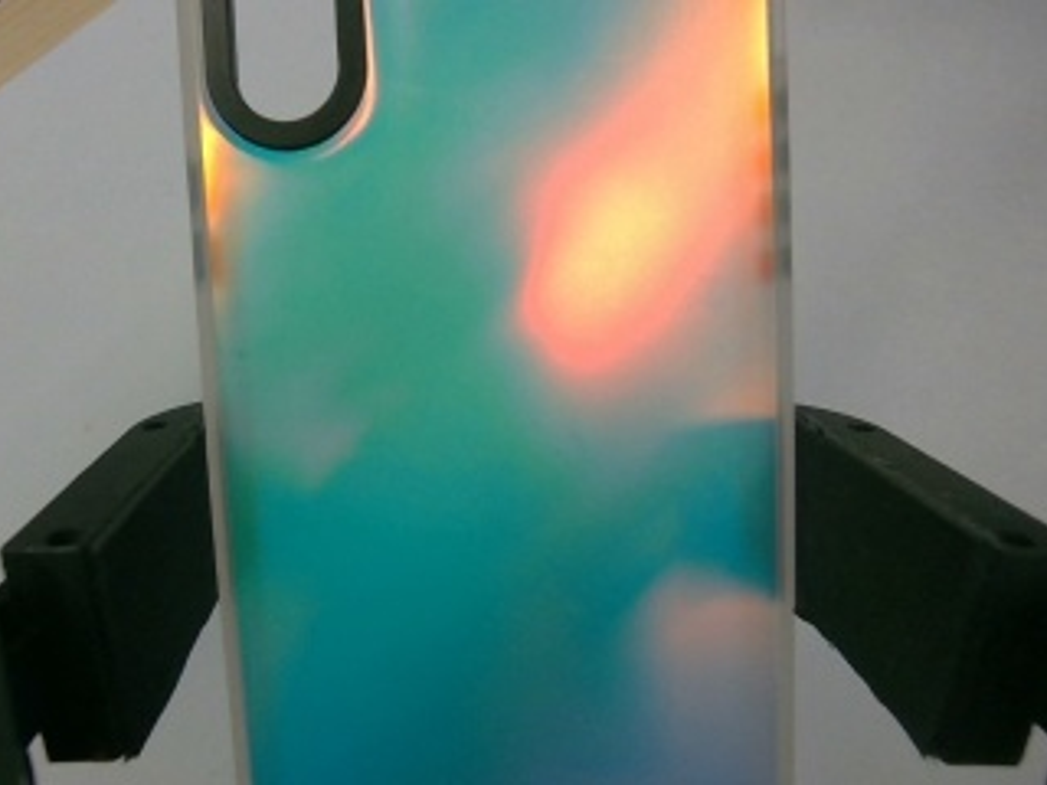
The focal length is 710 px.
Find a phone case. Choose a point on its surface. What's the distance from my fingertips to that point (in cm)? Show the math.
Where the fingertips would meet: at (499, 440), depth: about 11.4 cm
Phone case: at (489, 394), depth: about 7.8 cm
Forward = object depth - fingertip depth = 7.8 - 11.4 = -3.6 cm
Right of the fingertips: about -0.4 cm
Down from the fingertips: about -0.7 cm
Total distance = sqrt(forward^2 + right^2 + down^2) = sqrt((-3.6)^2 + (-0.4)^2 + (-0.7)^2) = 3.7 cm
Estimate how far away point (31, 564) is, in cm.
6.7
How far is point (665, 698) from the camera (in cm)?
8.4
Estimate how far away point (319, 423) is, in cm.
7.9
